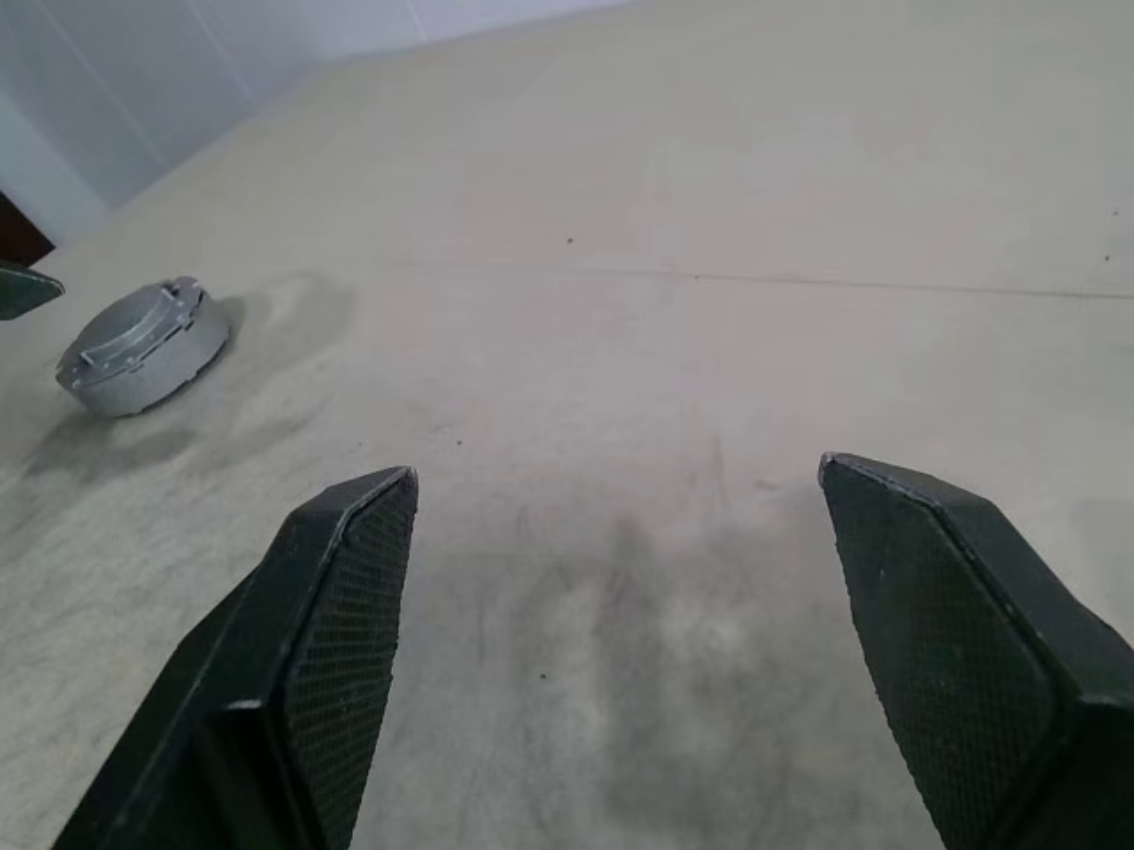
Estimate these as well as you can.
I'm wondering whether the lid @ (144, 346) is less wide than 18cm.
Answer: Yes.
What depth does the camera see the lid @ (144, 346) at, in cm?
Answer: The camera is 32.4cm from the lid @ (144, 346).
